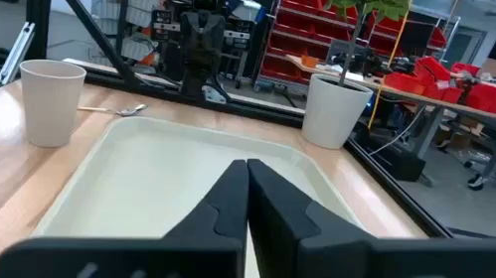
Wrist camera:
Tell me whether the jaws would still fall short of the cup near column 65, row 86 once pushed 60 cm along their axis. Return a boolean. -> false
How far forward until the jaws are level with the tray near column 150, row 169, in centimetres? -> 29 cm
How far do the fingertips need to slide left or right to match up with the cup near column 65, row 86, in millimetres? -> left: 196 mm
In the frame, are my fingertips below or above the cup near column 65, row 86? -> below
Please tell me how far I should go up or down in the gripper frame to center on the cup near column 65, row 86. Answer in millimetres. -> down: 51 mm
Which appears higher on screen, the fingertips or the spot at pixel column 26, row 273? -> the fingertips
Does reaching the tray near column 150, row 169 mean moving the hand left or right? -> left
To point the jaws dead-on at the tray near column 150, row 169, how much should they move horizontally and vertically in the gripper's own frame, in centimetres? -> left: 10 cm and down: 17 cm
